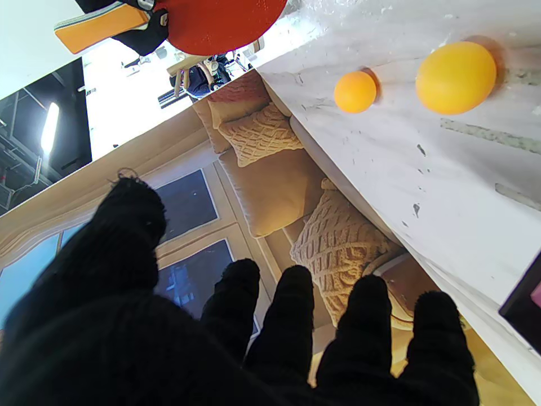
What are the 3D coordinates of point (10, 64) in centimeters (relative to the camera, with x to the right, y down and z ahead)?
(-87.0, -46.2, 98.6)

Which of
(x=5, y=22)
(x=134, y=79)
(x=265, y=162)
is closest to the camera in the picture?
(x=265, y=162)

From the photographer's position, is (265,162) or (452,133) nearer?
(452,133)

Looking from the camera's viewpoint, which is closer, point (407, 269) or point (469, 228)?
point (469, 228)

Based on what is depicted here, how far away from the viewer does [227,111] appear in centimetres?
94.6

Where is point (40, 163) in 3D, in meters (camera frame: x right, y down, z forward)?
(-2.976, -0.507, 3.851)

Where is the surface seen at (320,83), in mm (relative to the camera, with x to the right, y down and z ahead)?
(69, -165, 428)

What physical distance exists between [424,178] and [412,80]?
3.93 inches

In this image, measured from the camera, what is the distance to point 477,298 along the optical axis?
326 mm

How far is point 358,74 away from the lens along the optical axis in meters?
0.293

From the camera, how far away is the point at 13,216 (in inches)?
38.60

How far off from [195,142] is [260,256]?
0.489 m

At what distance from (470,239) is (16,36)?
131.6 centimetres

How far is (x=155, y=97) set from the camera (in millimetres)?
4209

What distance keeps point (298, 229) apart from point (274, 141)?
0.980ft

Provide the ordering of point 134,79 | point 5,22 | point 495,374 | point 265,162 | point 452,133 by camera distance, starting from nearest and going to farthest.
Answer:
1. point 452,133
2. point 495,374
3. point 265,162
4. point 5,22
5. point 134,79

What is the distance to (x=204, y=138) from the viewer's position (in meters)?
0.941

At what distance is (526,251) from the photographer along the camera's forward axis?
226 mm

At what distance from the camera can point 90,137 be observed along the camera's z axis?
4.303 m

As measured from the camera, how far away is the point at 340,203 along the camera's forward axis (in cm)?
64.4

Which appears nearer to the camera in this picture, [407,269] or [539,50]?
[539,50]

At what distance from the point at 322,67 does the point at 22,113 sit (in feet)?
16.273

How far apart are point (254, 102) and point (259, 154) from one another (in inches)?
8.61
